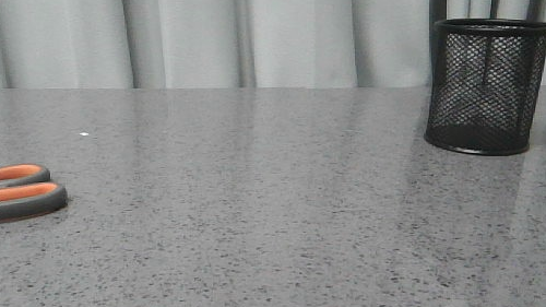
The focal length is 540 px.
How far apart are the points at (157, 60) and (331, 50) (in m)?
0.224
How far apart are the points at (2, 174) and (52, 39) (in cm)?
38.5
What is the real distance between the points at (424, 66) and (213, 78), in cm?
27.7
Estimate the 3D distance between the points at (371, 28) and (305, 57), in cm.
10.9
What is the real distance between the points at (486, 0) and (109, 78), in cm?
47.1
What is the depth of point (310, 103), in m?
0.680
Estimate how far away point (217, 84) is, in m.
0.676
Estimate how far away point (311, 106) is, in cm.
68.1
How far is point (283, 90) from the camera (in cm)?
67.8
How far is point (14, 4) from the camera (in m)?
0.682
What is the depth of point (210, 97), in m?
0.682
